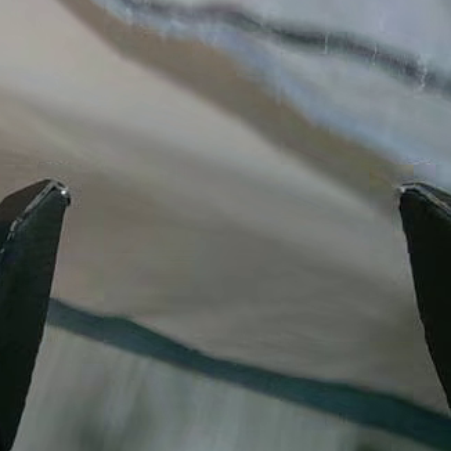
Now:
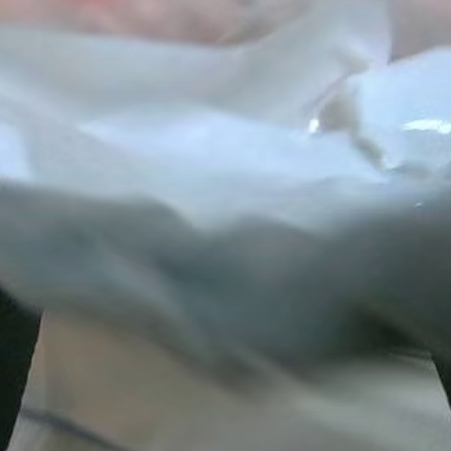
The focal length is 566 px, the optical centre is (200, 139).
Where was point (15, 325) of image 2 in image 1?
on the gripper
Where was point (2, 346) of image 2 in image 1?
on the gripper
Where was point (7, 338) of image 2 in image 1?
on the gripper
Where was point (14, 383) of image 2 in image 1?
on the gripper
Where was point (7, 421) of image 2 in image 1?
on the gripper
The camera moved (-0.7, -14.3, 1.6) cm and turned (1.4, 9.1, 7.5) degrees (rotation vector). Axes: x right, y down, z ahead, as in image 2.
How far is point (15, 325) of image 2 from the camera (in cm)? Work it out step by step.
Same point in image 1: it moves with the camera, so can't triangulate
Depth by eye: about 8.7 cm
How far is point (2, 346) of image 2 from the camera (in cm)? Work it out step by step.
Same point in image 1: it moves with the camera, so can't triangulate
Depth by eye: about 8.2 cm
